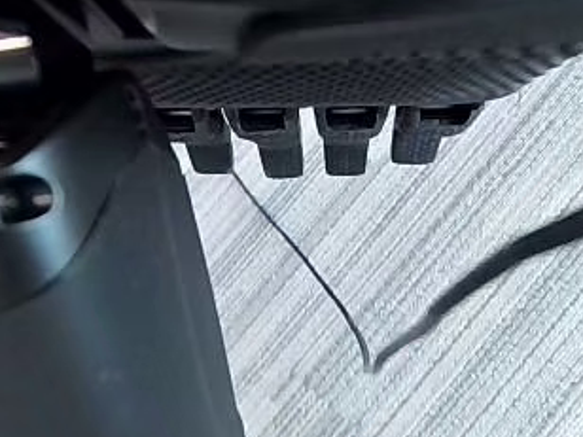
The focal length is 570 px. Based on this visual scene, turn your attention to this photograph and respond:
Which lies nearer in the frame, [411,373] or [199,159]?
[199,159]

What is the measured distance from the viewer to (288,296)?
65.7cm

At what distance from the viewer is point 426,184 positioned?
0.663m

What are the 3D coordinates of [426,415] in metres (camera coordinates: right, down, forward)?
(0.138, 0.200, 0.568)

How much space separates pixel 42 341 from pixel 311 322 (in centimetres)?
59.6

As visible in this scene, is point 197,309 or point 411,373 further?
point 411,373

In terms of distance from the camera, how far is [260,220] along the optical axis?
710 millimetres

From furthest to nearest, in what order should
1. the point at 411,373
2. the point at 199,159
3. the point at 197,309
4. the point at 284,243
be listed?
1. the point at 284,243
2. the point at 411,373
3. the point at 199,159
4. the point at 197,309

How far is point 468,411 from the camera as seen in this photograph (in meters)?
0.560

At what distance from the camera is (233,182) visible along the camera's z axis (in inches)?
29.37

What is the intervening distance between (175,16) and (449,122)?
7.2cm

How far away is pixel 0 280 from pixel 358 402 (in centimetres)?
58.0

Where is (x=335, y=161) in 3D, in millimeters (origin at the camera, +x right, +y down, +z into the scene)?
(11, -13, 135)

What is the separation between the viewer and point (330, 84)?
78 millimetres

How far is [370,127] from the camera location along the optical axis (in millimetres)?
109

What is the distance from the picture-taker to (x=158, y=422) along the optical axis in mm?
62

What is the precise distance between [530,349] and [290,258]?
0.277m

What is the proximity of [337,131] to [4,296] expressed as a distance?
7.3cm

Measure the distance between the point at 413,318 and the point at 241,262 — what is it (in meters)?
0.218

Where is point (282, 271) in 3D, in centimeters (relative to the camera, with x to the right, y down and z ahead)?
(-0.9, 6.4, 67.2)

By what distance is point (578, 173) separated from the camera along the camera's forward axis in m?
0.619

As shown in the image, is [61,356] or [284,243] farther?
[284,243]

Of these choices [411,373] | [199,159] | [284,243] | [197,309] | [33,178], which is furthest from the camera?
[284,243]
